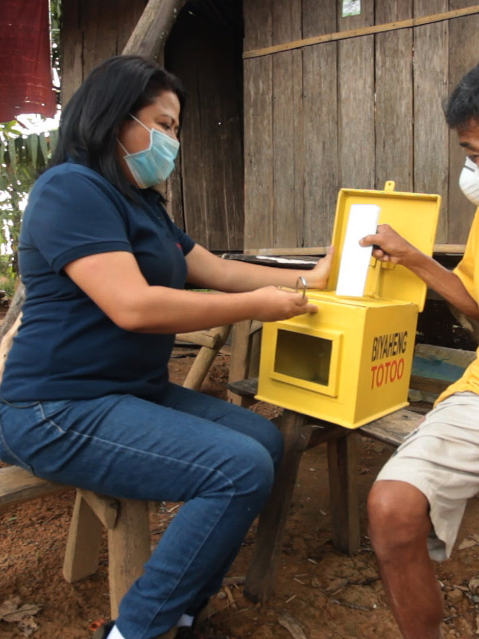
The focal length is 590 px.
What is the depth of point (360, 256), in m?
2.22
